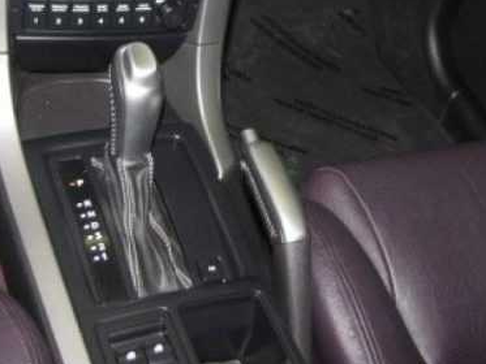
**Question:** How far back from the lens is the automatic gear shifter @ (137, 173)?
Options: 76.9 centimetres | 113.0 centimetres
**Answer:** 113.0 centimetres

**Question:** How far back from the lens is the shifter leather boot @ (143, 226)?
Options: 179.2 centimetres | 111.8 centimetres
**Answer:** 111.8 centimetres

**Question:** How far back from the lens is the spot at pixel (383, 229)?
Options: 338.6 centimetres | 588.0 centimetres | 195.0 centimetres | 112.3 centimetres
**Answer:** 112.3 centimetres

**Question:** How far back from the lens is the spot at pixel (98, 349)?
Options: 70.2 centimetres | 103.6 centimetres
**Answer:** 103.6 centimetres

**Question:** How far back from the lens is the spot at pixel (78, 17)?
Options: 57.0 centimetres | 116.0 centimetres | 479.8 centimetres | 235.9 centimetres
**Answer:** 116.0 centimetres

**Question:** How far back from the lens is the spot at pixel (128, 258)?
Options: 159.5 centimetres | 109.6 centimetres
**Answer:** 109.6 centimetres

